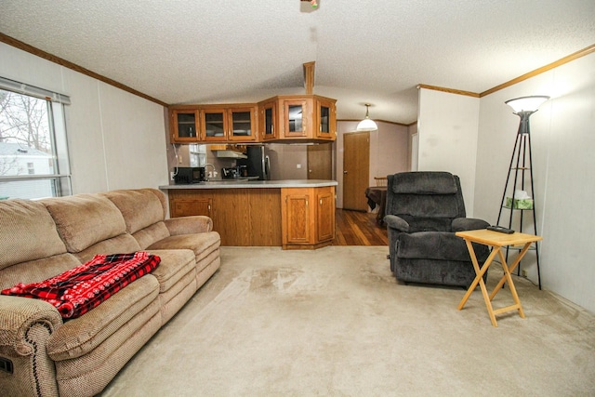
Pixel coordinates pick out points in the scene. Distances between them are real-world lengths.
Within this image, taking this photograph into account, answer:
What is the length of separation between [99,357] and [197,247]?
1.19 metres

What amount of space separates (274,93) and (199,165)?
197 cm

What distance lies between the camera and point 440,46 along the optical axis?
2.38 meters

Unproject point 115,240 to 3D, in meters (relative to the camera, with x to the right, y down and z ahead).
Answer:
(-1.50, 0.34, 2.24)

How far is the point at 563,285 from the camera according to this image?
2264 mm

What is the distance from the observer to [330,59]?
2.98 meters

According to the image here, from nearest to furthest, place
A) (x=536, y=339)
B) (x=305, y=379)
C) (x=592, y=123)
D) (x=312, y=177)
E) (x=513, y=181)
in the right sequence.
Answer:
(x=305, y=379), (x=536, y=339), (x=592, y=123), (x=513, y=181), (x=312, y=177)

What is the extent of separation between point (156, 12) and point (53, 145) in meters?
1.51

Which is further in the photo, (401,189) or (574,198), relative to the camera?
(401,189)

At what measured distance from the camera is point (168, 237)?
110 inches

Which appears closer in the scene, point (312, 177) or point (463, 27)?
point (463, 27)

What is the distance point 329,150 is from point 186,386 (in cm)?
595

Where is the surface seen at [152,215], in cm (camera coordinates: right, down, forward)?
(-148, 17, 278)

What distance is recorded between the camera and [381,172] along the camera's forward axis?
6609 millimetres

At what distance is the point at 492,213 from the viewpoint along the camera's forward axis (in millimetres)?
3129

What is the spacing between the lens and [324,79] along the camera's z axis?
12.3 feet

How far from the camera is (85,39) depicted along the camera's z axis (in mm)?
2102

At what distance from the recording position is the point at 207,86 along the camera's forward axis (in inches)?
138

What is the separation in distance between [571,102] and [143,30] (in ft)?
11.3

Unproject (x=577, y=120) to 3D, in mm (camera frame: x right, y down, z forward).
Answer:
(2221, -619, 2158)

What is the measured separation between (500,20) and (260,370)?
9.15 ft

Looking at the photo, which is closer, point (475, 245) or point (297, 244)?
point (475, 245)

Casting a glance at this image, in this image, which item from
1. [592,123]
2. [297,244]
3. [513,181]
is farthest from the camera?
[297,244]
